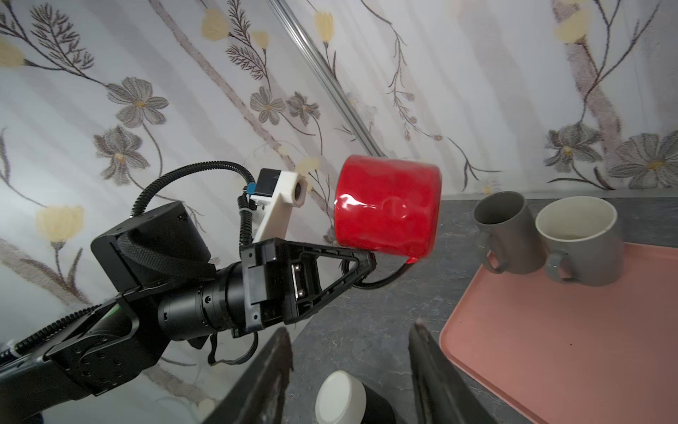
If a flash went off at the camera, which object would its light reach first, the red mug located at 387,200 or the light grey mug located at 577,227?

the red mug

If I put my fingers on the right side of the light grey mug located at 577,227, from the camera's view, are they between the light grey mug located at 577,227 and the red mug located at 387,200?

no

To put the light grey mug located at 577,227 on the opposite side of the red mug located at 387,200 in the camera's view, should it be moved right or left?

left

